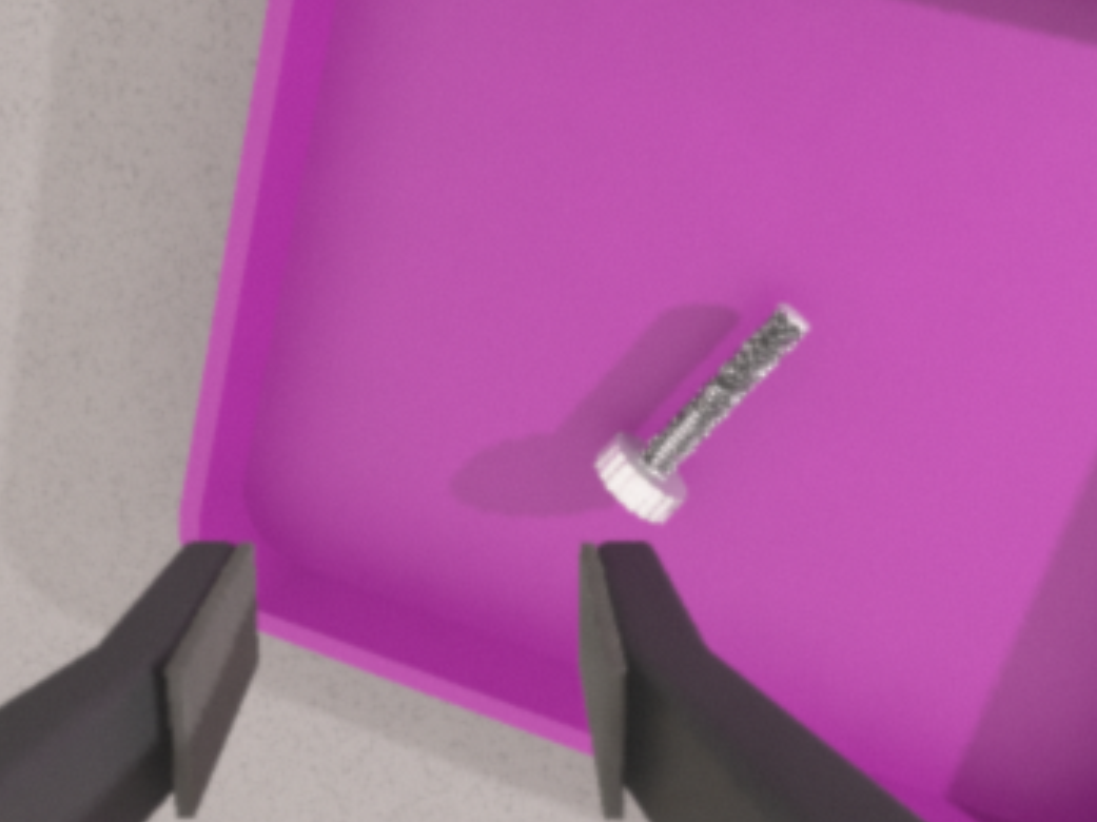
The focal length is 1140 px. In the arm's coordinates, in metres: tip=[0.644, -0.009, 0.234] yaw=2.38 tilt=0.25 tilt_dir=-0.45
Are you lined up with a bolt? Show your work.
Bolt: pixel (652, 463)
Where the gripper would land: (594, 311)
Error right in the picture: about 0.018 m
Error up in the picture: about -0.034 m
Picture right, in the arm's axes = (cos(yaw), sin(yaw)) = (cos(2.38), sin(2.38)) = (-0.724, 0.690)
Picture up, in the arm's axes = (-sin(yaw), cos(yaw)) = (-0.690, -0.724)
Move = error right * picture right + error up * picture up = 0.018 * (-0.724, 0.690) + (-0.034) * (-0.690, -0.724) = (0.010, 0.037) m
Goal = tip + move = (0.644, -0.009) + (0.010, 0.037) = (0.654, 0.028) m
Distance to move = sqrt(0.010^2 + 0.037^2) = 0.038 m
Lined up (within 0.02 m)? 0.038 >= 0.02, so no
